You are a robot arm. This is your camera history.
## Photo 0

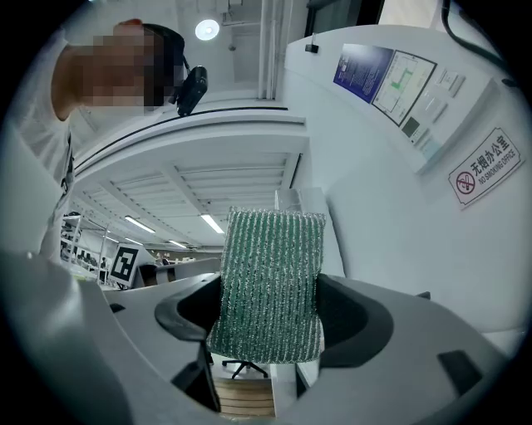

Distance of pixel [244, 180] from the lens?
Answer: 214.2 centimetres
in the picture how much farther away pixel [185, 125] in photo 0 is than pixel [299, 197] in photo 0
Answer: 31.8 centimetres
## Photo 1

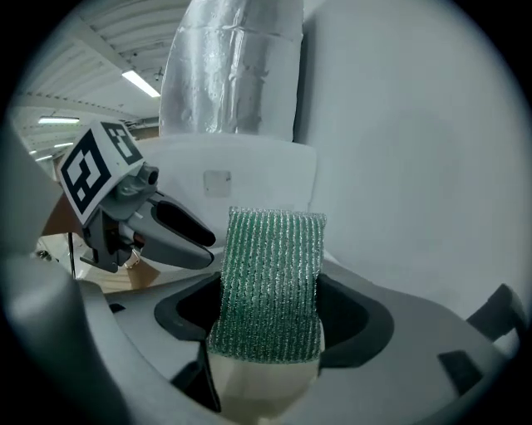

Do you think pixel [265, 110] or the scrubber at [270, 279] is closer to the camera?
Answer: The scrubber at [270, 279]
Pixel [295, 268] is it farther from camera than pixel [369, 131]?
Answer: No
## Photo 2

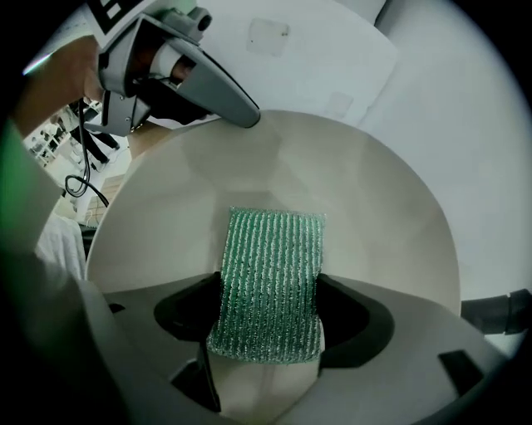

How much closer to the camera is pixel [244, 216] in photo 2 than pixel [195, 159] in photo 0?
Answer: 154.2 centimetres
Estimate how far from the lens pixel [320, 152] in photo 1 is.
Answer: 29.9 centimetres
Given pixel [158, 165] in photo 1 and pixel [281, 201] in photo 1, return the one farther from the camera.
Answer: Pixel [281, 201] in photo 1
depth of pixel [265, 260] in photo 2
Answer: 8.2 centimetres
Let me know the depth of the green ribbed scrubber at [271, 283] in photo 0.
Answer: 7.6 centimetres
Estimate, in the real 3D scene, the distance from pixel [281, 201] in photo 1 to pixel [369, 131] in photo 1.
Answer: 25.6 centimetres
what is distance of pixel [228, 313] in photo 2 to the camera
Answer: 6.7 centimetres
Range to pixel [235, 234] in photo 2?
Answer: 9.2 centimetres
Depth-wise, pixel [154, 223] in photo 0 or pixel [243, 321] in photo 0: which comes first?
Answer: Pixel [243, 321] in photo 0
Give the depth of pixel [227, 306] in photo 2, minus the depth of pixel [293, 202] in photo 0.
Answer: -79.5 centimetres
